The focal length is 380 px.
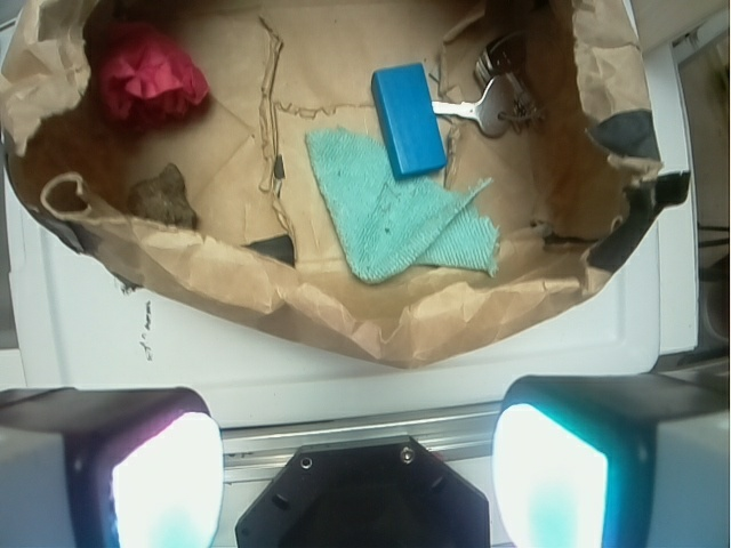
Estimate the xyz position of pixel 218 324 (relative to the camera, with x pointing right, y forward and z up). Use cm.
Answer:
(-7.8, 22.7, -2.7)

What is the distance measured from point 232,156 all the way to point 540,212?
0.609 feet

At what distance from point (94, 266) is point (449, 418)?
23.8cm

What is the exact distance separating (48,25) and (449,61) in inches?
7.99

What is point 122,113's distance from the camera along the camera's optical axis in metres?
0.176

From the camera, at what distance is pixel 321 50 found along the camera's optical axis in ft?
0.735

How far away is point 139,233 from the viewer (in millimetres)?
100

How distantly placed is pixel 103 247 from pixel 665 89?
0.335 m

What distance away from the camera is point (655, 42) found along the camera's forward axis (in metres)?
0.207

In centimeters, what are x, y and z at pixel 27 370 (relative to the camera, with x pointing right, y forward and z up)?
(-20.3, 22.3, -5.8)

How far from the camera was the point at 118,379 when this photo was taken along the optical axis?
22.6 cm

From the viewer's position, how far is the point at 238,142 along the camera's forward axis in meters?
0.221

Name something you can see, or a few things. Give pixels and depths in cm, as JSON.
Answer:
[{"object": "cloth", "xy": [399, 210], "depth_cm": 22.0}, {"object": "blue block", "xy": [408, 120], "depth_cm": 21.3}, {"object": "paper basin", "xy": [343, 324], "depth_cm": 10.0}]

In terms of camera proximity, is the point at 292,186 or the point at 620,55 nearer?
the point at 620,55

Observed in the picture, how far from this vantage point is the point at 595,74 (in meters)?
0.124

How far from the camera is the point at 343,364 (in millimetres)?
230

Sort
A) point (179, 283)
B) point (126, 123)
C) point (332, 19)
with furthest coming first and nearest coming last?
point (332, 19), point (126, 123), point (179, 283)

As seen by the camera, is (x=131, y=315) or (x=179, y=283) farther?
(x=131, y=315)
